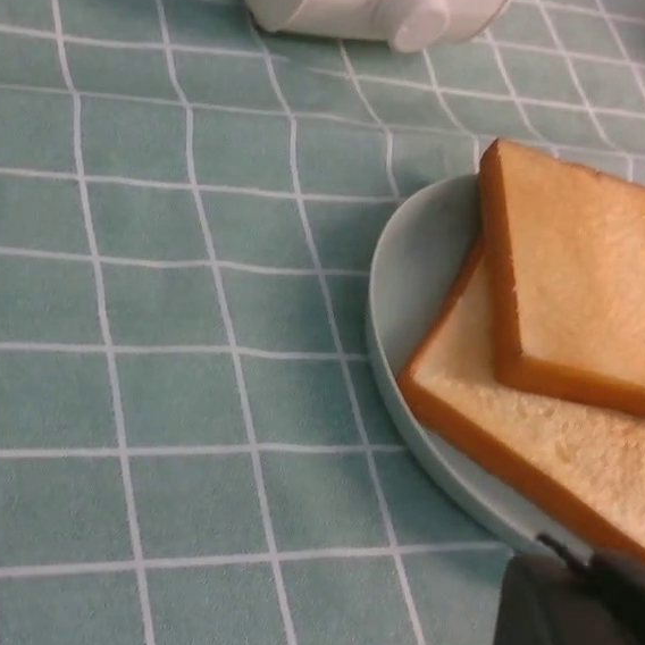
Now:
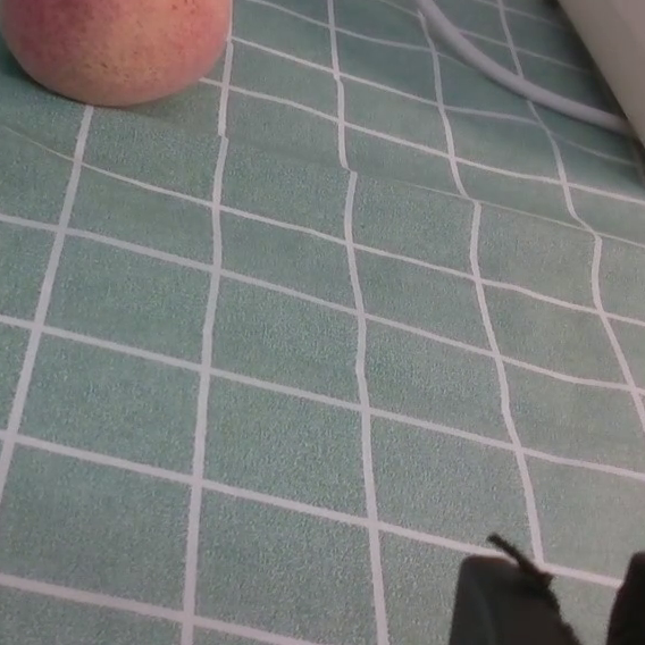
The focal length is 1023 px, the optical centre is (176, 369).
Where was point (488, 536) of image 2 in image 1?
[80, 439]
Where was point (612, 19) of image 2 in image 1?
out of view
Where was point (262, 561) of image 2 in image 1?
out of view
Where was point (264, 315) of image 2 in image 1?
out of view
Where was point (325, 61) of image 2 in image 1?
out of view
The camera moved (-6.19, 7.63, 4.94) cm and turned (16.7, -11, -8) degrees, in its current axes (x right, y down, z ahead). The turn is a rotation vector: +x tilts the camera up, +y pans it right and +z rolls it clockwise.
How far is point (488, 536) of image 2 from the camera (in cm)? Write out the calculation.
Same point in image 1: (80, 439)
Lens distortion: small
With the camera's turn undone = (80, 439) rotated by (-16.7, 11, 8) degrees = (247, 752)
Shift in x = 247 - 488 = -241 px
Pixels from centre = 247 - 176 = 71 px
Depth = (focal length · move right - pixels from centre · move ahead) / shift = (1023 · (-6.19) - 71 · 4.94) / (-241) = (-6332.37 - 350.74) / (-241) = -6683.11 / (-241) = 27.7 cm
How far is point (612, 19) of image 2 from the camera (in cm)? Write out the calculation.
Same point in image 1: out of view, so can't triangulate
Depth ≈ 45.4 cm
